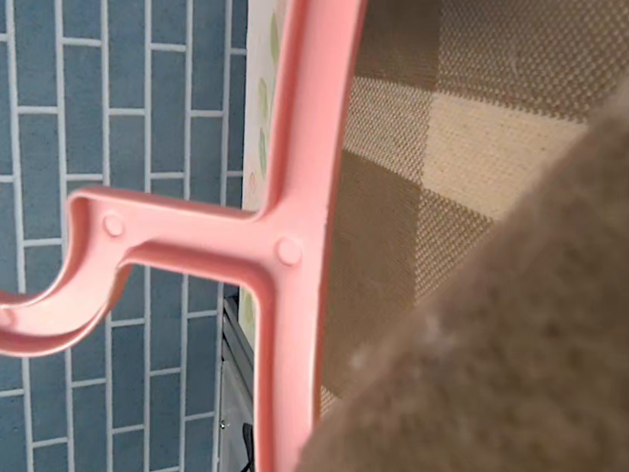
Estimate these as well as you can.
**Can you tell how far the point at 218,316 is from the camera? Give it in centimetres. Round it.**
69 centimetres

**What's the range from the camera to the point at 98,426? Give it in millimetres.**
674 millimetres

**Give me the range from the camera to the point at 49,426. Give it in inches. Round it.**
26 inches

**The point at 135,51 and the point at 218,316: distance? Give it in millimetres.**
294 millimetres

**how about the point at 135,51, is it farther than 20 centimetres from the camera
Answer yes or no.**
yes

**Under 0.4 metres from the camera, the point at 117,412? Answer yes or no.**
no

